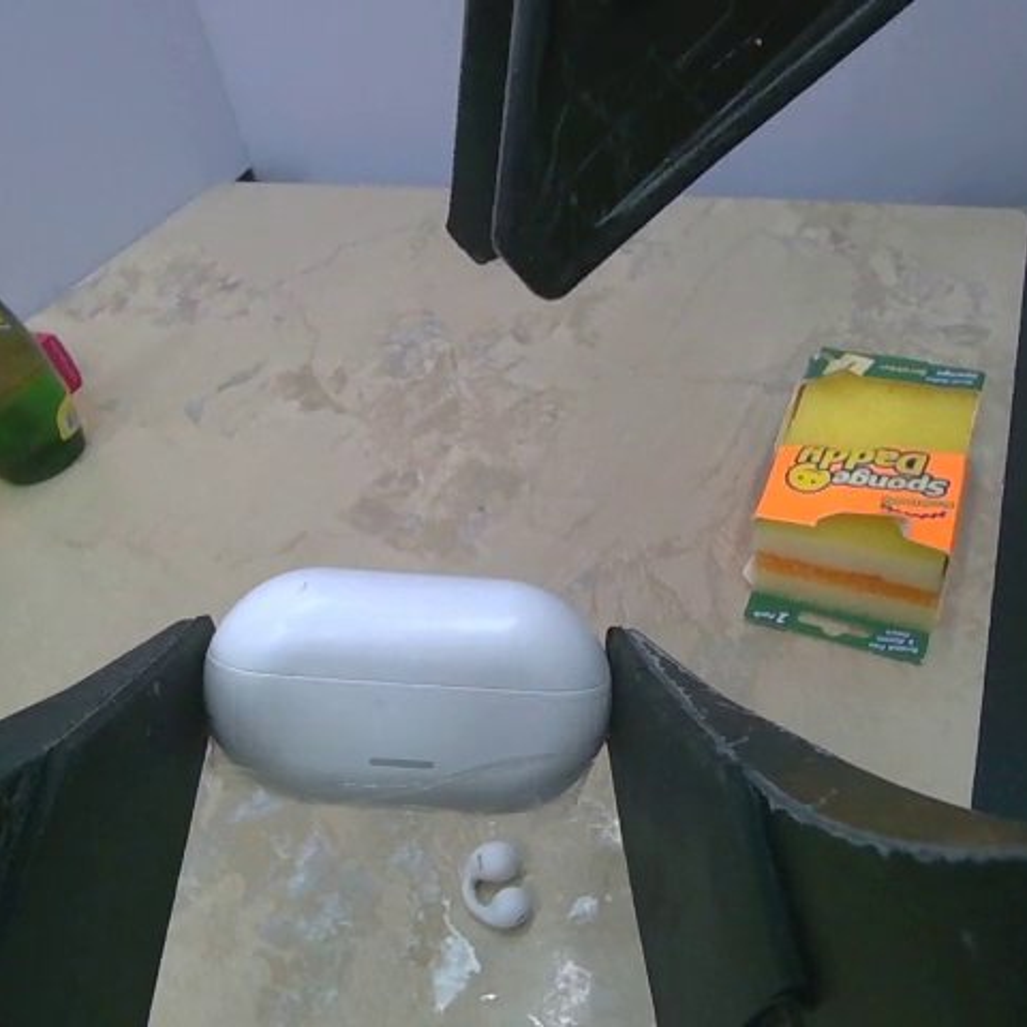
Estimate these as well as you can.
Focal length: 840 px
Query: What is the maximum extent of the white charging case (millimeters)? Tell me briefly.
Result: Estimated 65 mm.
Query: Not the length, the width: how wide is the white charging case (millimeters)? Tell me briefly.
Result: Somewhere near 37 mm.
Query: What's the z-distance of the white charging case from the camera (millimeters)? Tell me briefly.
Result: That's 127 mm.
